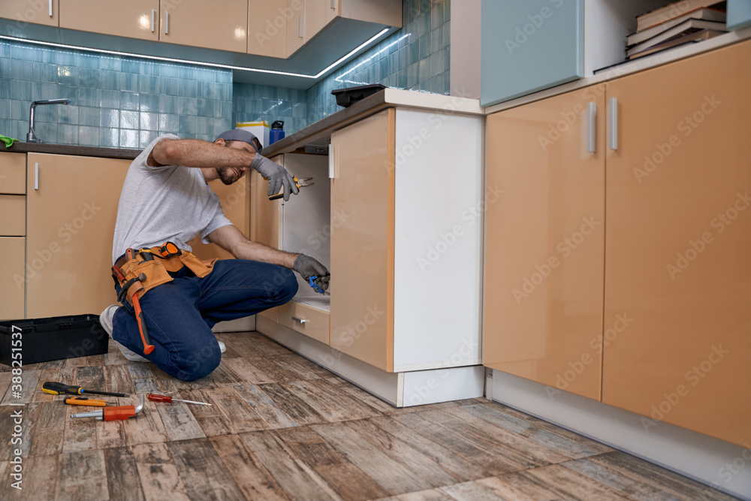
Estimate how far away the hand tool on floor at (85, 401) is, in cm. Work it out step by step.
Edge pixels: (63, 400), (106, 402)
Real span ≈ 12.0 cm
Span in the image = √((106 - 63)² + (402 - 400)²) = 43 px
Focal length ≈ 570 px
Depth = focal length × real span / span in the image = 570 × 12.0 / 43 = 159.1 cm
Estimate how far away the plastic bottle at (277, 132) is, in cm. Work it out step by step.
Edge pixels: (277, 120), (275, 142)
Real span ≈ 11.7 cm
Span in the image = √((277 - 275)² + (142 - 120)²) = 22 px
Depth = focal length × real span / span in the image = 570 × 11.7 / 22 = 303.1 cm
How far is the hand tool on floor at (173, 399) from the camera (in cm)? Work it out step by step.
Edge pixels: (147, 395), (210, 405)
Real span ≈ 18.5 cm
Span in the image = √((210 - 147)² + (405 - 395)²) = 64 px
Depth = focal length × real span / span in the image = 570 × 18.5 / 64 = 164.8 cm
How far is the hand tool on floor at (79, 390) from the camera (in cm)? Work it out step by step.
Edge pixels: (41, 389), (128, 395)
Real span ≈ 25.9 cm
Span in the image = √((128 - 41)² + (395 - 389)²) = 87 px
Depth = focal length × real span / span in the image = 570 × 25.9 / 87 = 169.7 cm
